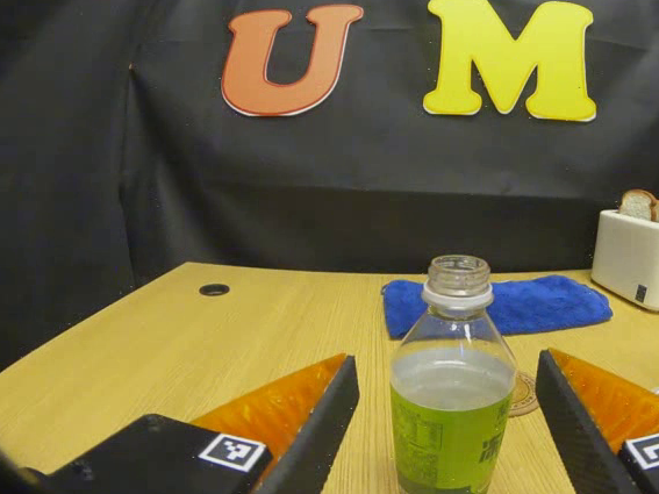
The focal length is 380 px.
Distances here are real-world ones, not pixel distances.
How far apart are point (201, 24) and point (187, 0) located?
0.364 ft

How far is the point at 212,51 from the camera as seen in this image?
26.29 inches

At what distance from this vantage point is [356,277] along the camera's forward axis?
2.108 ft

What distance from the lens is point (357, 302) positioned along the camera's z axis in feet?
1.711

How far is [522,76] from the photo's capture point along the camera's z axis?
519 millimetres

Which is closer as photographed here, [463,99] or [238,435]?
[238,435]

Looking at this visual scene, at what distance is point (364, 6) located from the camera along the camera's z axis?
1.911ft

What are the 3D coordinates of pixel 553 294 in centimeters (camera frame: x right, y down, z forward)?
(29.7, 8.2, 43.5)

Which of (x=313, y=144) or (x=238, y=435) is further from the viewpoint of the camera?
(x=313, y=144)

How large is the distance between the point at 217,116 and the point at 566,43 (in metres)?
0.696

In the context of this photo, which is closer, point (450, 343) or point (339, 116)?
point (450, 343)

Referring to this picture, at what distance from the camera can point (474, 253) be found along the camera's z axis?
2.028ft

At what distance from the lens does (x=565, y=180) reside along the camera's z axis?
53.9 cm

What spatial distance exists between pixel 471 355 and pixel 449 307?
2.3 cm

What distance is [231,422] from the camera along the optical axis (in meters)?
0.107

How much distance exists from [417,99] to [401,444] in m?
0.599

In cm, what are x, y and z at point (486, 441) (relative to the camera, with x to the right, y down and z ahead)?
(5.9, 9.9, 13.1)

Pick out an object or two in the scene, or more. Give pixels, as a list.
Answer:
- water bottle (452, 410)
